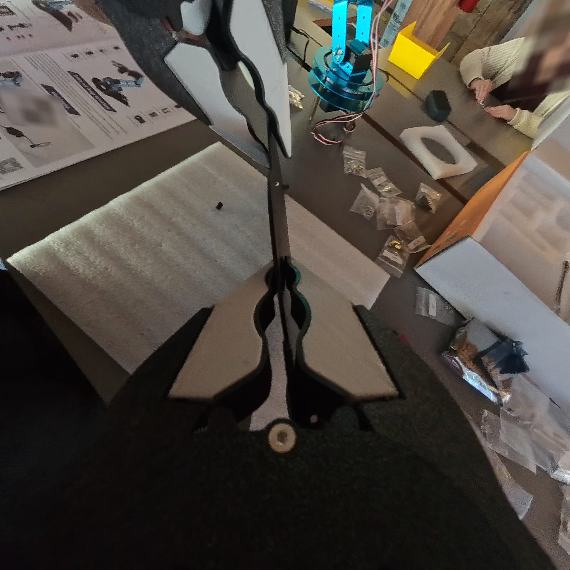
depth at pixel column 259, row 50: 6.0 inches
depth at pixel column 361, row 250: 13.3 inches
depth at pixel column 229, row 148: 14.0 inches
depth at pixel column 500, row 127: 48.0 inches
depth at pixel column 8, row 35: 13.2 inches
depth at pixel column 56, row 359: 8.1 inches
